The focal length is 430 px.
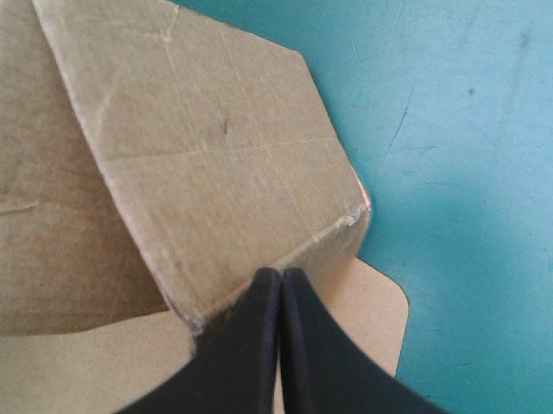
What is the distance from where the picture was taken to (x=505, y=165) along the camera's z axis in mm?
237

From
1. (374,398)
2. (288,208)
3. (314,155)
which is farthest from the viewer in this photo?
(314,155)

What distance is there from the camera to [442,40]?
0.249 m

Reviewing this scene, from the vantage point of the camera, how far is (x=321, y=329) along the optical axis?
0.086 metres

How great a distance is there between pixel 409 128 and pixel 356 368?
0.674 feet

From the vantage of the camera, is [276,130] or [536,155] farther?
[536,155]

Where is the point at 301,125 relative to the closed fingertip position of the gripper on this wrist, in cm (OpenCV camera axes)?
(1.3, -6.5, 10.2)

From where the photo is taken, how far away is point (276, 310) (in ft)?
0.313

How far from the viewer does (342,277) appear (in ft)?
0.889

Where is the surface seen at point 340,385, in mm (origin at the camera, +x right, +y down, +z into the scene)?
(10, 31, 67)

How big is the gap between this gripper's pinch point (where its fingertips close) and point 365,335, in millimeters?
165

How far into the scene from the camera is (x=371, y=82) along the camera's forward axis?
26.4cm

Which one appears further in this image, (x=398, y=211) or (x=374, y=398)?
(x=398, y=211)

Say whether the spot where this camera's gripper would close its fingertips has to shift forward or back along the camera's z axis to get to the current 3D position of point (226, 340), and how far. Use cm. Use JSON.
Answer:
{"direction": "back", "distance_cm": 4.1}

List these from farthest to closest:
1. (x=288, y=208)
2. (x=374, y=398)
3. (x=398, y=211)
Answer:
1. (x=398, y=211)
2. (x=288, y=208)
3. (x=374, y=398)

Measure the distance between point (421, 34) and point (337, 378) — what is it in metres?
0.233

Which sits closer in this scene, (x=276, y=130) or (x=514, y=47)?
(x=276, y=130)

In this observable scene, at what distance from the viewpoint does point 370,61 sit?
0.264 m

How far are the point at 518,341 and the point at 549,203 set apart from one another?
7.7cm

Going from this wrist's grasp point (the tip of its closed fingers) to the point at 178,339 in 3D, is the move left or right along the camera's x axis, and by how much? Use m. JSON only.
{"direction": "left", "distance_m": 0.064}

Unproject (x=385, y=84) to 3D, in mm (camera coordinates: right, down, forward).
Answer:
(67, -63, 261)

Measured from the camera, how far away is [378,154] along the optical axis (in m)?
0.263

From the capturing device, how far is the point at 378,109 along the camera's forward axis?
0.263 meters

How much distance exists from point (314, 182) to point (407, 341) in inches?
4.83

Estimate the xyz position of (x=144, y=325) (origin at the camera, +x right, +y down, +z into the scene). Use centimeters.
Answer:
(-8.6, 9.1, 28.2)

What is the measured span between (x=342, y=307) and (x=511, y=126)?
14.4 cm

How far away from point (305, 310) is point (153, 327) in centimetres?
21.6
